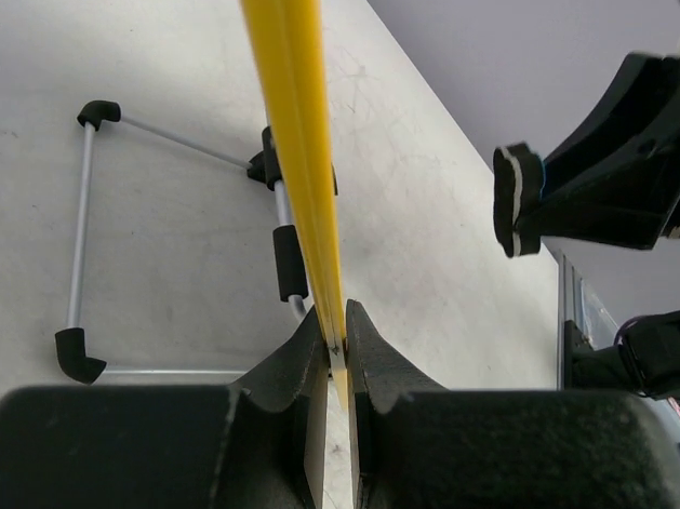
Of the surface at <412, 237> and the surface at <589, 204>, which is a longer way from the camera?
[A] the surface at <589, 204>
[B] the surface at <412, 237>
B

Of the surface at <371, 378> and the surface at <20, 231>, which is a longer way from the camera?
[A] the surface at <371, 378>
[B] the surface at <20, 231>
B

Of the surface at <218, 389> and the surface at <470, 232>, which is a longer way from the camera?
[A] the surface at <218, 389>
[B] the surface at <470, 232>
B

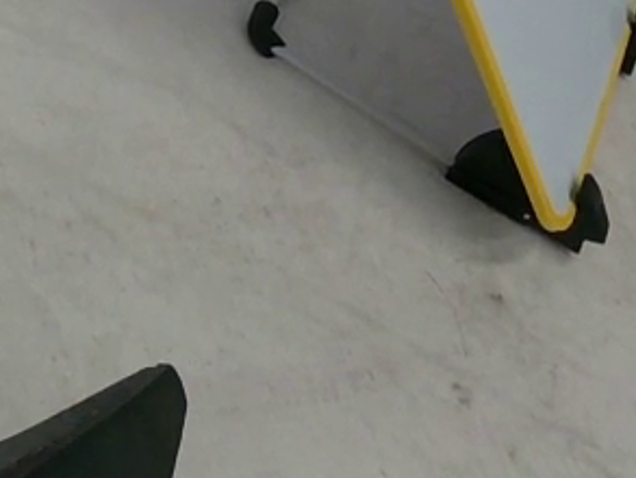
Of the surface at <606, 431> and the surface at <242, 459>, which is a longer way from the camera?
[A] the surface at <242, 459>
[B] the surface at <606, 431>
B

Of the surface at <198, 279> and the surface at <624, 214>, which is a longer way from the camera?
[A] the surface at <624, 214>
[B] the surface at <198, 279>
A

